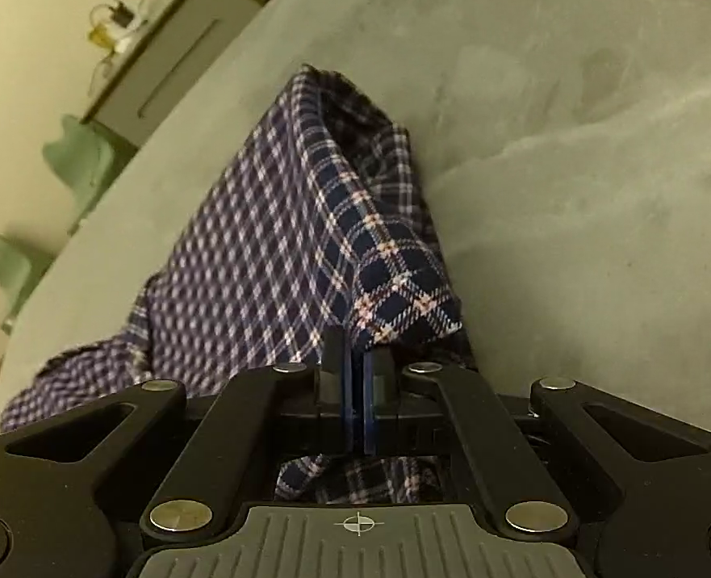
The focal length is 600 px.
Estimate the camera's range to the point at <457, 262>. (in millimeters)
210 millimeters.
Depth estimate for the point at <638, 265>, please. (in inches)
6.0 inches.
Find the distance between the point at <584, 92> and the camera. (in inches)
7.6 inches.
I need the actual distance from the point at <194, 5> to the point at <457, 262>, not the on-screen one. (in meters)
1.466 meters.
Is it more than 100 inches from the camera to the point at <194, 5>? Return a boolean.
False
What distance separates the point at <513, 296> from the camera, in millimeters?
185 millimeters.
